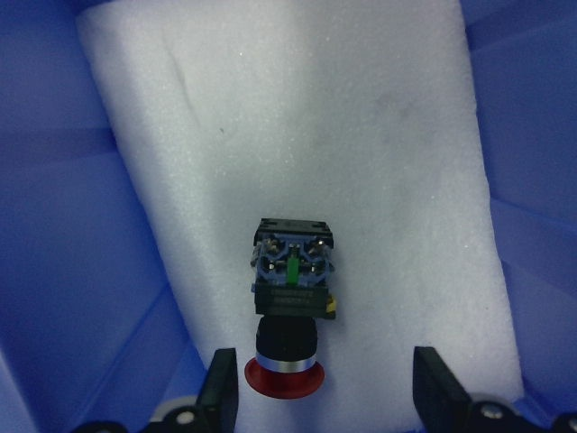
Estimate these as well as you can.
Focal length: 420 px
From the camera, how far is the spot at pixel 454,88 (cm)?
20.0
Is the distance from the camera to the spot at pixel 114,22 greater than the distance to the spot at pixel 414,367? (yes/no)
Yes
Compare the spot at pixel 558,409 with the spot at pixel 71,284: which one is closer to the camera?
spot at pixel 71,284
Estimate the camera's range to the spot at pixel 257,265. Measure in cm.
19.4
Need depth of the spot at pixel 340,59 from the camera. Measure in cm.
19.7
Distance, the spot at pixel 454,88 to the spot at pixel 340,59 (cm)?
5.7
